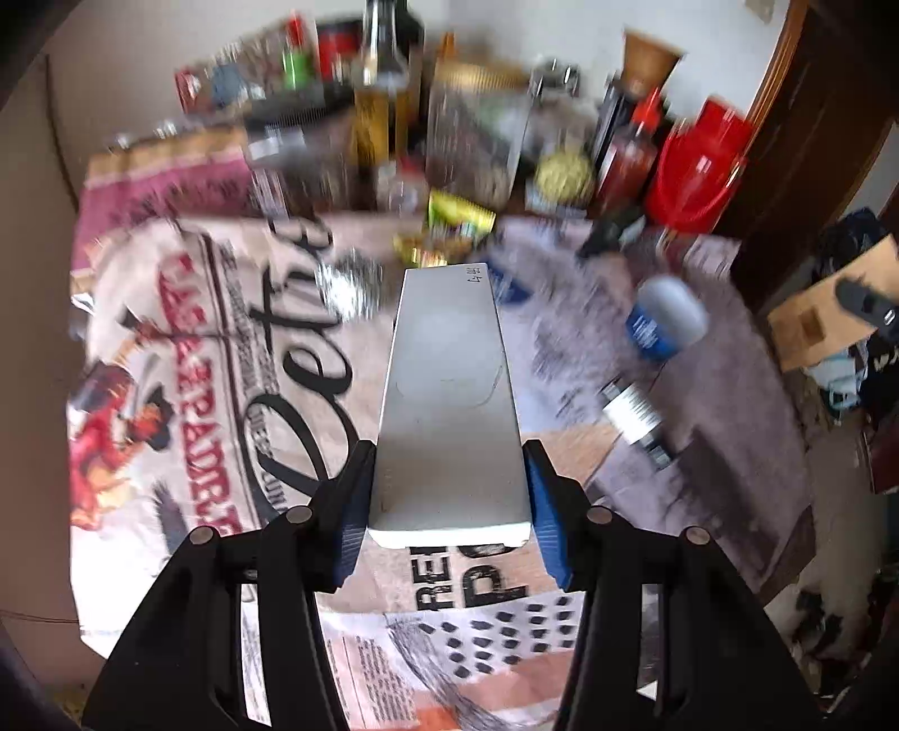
(1) Can I get the width of the foil ball at (349, 284)?
Solution: approx. 47 mm
(2) Depth estimate for the printed tablecloth at (225, 349), please.
Solution: approx. 232 mm
(3) Measure the straight-line distance from the long white box at (450, 383) to the foil ball at (349, 284).
Solution: approx. 140 mm
(4) The long white box at (450, 383) or the foil ball at (349, 284): which one is nearer the camera?
Solution: the long white box
